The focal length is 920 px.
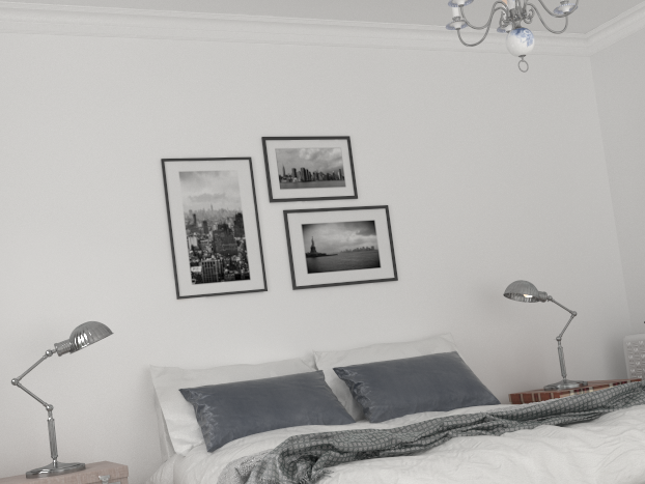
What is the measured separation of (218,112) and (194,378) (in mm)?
1615

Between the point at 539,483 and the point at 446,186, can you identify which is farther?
the point at 446,186

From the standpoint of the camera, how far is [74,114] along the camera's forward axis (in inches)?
203

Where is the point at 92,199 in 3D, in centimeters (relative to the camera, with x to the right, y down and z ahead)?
(-126, -23, 513)

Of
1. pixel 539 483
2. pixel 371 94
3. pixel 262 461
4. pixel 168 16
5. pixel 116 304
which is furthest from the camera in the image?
pixel 371 94

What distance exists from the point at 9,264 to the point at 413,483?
274cm

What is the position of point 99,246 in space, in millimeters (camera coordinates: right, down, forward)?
(-1223, 25, 5097)

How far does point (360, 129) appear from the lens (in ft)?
19.4

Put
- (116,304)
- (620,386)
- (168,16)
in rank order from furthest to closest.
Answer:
(168,16) → (116,304) → (620,386)

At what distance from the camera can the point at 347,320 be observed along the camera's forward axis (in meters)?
5.63

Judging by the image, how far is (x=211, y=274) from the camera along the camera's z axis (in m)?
5.32

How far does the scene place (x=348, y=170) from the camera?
19.0 feet

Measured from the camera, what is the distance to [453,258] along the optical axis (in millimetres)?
6023

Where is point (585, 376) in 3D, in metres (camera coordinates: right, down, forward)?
(1.83, 0.94, 6.31)

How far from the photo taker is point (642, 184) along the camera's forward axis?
20.9 feet

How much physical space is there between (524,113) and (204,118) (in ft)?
7.67

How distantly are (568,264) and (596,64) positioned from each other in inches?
60.0

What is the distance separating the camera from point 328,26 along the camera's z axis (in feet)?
19.3

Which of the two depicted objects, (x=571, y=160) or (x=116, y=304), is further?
(x=571, y=160)

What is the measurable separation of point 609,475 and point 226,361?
2529 mm

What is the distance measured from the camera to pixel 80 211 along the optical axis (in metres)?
5.09

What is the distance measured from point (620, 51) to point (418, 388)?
3.08m
